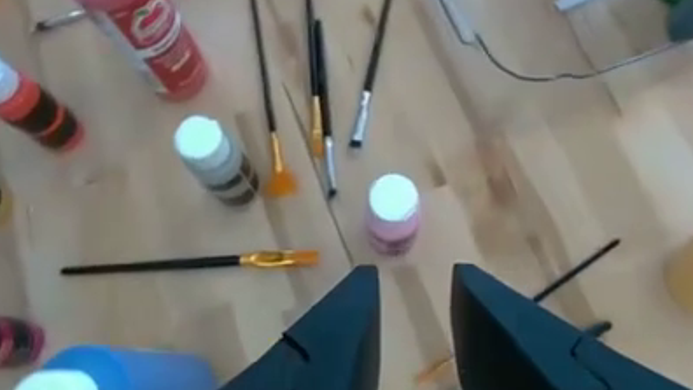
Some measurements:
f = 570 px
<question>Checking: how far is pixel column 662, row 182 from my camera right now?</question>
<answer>about 0.402 metres</answer>
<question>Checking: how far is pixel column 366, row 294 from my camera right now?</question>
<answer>about 0.090 metres</answer>
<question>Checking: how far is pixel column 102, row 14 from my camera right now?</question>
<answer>about 0.337 metres</answer>
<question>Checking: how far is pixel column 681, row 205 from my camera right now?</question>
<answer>about 0.396 metres</answer>
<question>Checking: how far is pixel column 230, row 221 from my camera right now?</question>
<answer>about 0.416 metres</answer>
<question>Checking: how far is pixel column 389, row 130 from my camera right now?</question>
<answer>about 0.429 metres</answer>
